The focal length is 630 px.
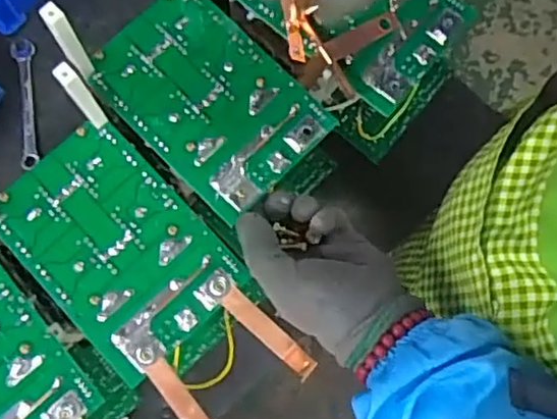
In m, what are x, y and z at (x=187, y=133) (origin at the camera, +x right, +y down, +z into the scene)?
(-0.066, -0.056, 0.461)

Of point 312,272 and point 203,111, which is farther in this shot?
point 203,111

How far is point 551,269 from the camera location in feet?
1.245

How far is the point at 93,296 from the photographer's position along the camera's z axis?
434mm

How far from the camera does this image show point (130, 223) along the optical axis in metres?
0.446

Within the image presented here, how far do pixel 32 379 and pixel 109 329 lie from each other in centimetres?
6.0

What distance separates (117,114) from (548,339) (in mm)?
322

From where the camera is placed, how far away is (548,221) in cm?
38.5

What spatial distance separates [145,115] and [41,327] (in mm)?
166

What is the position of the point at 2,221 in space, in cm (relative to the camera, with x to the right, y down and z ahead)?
(-19.5, 0.9, 44.1)

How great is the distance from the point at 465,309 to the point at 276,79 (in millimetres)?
214

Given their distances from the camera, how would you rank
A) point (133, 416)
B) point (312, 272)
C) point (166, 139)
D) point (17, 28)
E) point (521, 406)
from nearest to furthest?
point (521, 406) → point (312, 272) → point (166, 139) → point (133, 416) → point (17, 28)

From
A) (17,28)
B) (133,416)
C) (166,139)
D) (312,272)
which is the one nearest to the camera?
(312,272)

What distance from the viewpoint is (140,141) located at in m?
0.459

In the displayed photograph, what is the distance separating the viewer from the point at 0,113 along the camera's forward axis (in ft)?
1.913

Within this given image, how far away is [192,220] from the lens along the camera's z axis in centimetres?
45.0

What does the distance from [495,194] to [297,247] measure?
0.462 feet

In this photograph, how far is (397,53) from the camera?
1.563 feet

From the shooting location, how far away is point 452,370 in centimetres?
35.9

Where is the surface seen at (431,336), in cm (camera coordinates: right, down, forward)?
(9.0, 7.5, 37.7)

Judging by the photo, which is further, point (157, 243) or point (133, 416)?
point (133, 416)

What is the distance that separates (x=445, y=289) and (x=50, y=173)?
0.303 m
